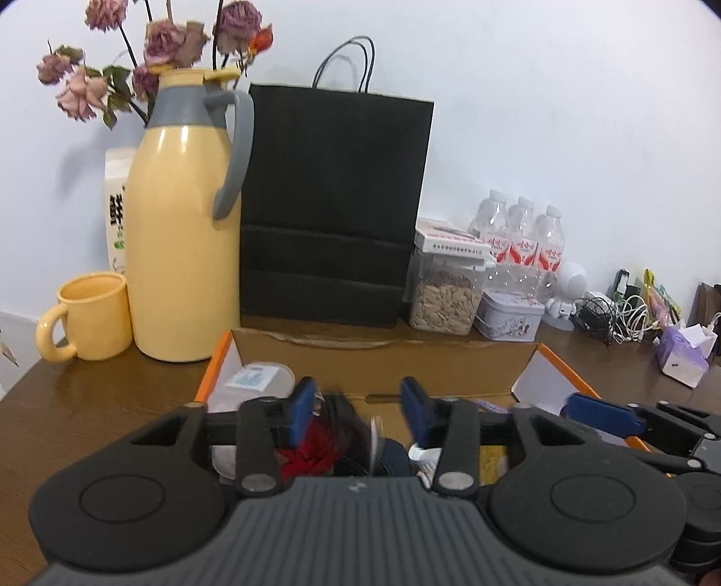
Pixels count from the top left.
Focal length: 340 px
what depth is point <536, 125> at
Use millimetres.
The camera is 505 mm from point <536, 125>.
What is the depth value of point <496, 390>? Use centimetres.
Estimated at 35.9 cm.
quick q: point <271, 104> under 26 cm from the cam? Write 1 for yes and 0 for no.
0
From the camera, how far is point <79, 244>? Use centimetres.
Roughly 51.3 cm from the viewpoint.
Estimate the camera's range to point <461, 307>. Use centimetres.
I'd estimate 48.3 cm.
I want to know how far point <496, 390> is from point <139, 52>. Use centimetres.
Approximately 78.7 cm.
